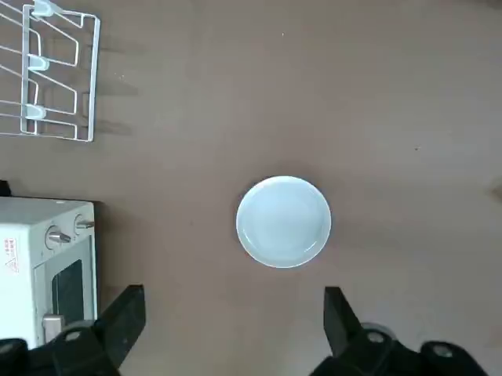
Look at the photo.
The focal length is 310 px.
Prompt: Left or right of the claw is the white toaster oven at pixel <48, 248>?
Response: left

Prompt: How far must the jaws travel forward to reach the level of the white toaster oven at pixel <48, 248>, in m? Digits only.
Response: 0.28

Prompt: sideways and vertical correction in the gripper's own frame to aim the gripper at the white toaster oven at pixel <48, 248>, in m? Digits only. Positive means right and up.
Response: [-0.30, -0.07]

